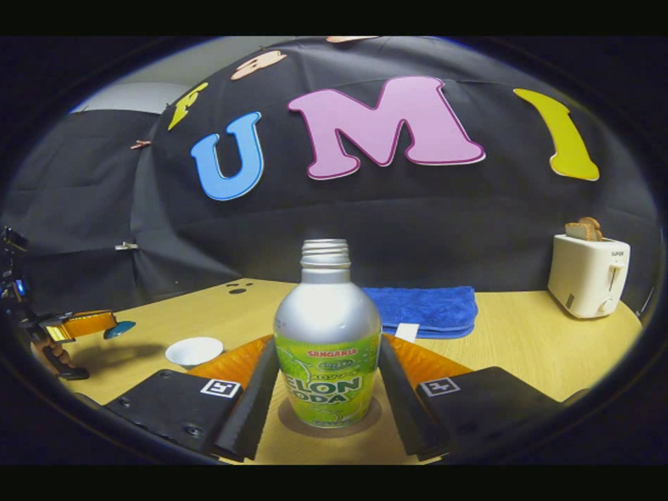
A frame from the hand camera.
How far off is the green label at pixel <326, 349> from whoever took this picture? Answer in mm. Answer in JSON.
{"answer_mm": 100}
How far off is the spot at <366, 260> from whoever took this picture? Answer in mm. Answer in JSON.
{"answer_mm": 470}
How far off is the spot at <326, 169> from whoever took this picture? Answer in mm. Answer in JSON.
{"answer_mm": 434}
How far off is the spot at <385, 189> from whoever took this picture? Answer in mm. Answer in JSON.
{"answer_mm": 404}
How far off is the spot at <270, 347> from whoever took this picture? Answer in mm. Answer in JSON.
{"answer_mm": 118}
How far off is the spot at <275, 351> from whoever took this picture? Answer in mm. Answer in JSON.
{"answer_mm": 119}
